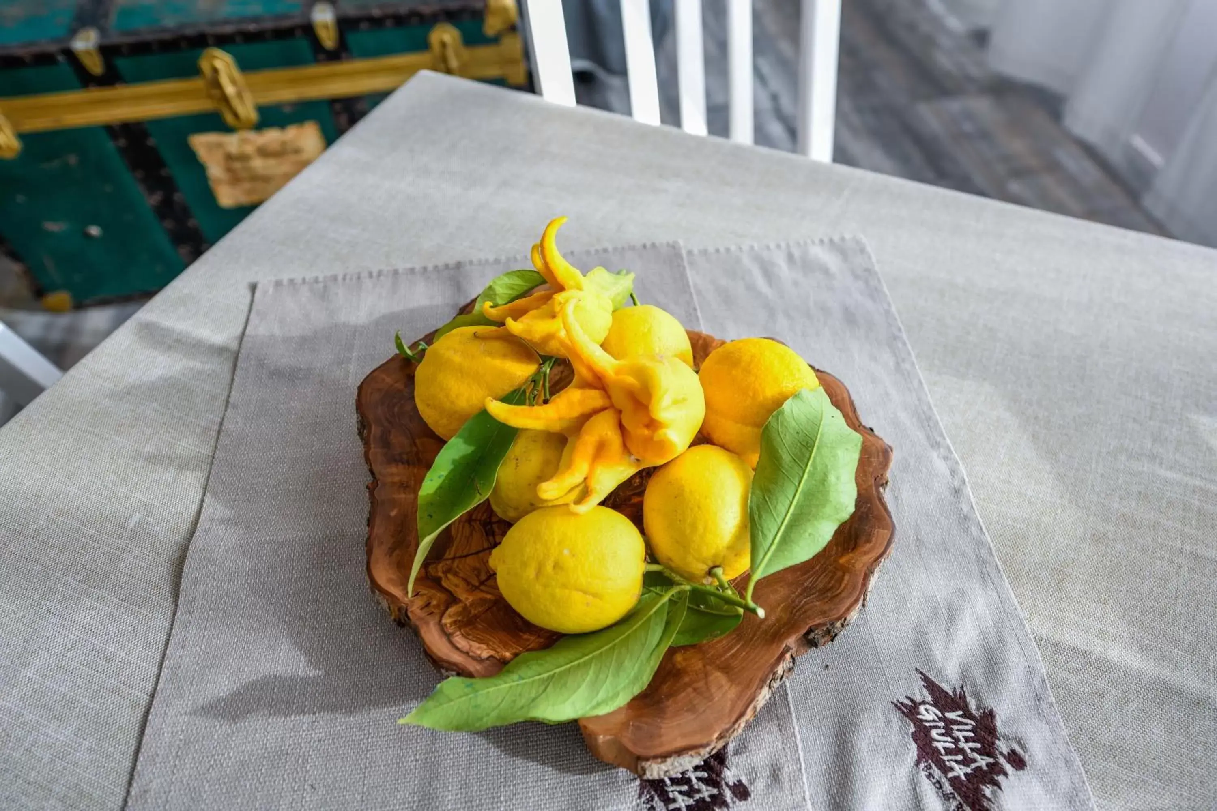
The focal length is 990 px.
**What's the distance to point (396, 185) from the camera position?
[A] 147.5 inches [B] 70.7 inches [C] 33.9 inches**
[C]

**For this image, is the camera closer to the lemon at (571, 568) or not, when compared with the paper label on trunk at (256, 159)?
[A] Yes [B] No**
[A]

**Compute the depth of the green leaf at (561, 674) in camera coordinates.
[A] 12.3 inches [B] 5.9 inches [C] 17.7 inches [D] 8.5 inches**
[C]

